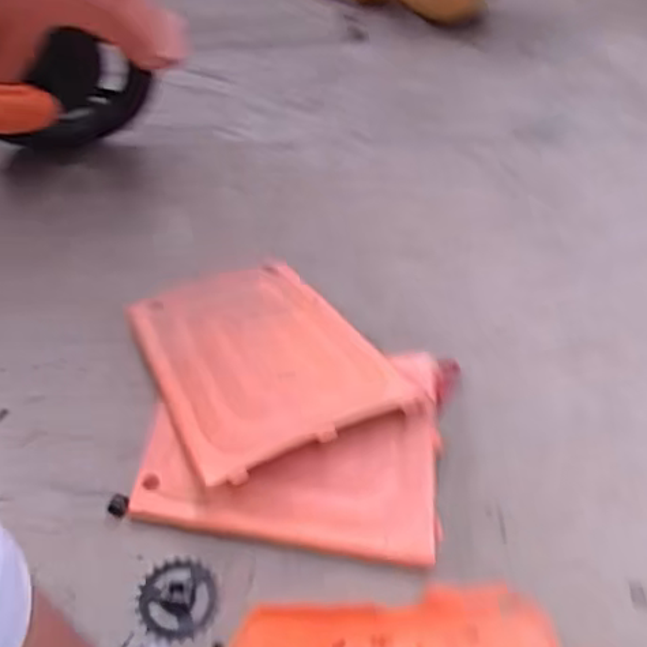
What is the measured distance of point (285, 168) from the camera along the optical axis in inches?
52.03

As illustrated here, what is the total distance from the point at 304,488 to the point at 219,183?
1.881 feet

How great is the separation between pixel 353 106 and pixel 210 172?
1.037 feet

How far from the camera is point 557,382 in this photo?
1.14 m

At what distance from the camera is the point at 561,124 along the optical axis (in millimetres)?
1453

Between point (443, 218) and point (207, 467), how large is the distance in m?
0.63

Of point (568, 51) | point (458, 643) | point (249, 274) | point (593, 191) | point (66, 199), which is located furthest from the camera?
point (568, 51)

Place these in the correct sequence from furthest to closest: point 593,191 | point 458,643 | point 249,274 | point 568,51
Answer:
point 568,51 > point 593,191 > point 249,274 > point 458,643

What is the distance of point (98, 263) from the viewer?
47.43 inches

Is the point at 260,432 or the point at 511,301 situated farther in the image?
the point at 511,301

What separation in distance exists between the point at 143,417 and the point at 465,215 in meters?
0.64

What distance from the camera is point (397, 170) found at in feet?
4.42

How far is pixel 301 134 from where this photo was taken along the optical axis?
4.509 feet

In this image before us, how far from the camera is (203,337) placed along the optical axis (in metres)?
1.03

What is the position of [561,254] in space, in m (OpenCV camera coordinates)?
(0.366, -0.109, 1.236)

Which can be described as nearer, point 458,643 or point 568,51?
point 458,643

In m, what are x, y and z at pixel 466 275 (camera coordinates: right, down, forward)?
(0.216, -0.074, 1.216)

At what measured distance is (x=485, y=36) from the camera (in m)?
1.58

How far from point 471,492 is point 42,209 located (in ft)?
2.61

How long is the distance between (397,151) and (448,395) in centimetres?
52.2

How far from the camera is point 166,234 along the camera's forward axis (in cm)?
121.8

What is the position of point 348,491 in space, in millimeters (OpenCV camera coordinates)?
(27, 186, 907)

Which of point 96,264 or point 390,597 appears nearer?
point 390,597
